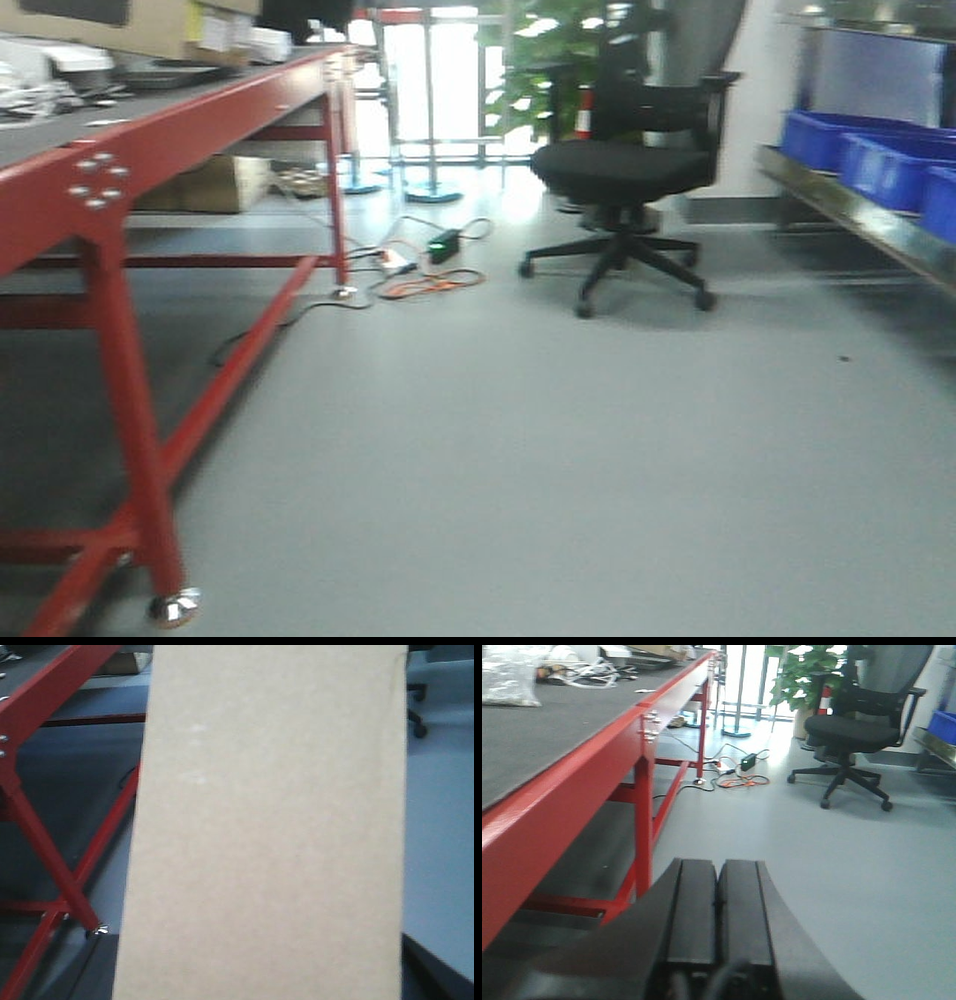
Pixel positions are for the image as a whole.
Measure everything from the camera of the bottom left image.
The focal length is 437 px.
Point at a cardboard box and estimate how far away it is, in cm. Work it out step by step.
Position in the image: (266, 866)
Opposite edges: (129, 853), (403, 859)
Span in the image = √((403 − 129)² + (859 − 853)²) = 274 px
True span ≈ 5.0 cm
Depth = focal length × true span ÷ span in the image = 437 × 5.0 ÷ 274 = 8.0 cm
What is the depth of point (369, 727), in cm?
8.4
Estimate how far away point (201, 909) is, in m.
0.080
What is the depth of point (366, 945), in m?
0.078
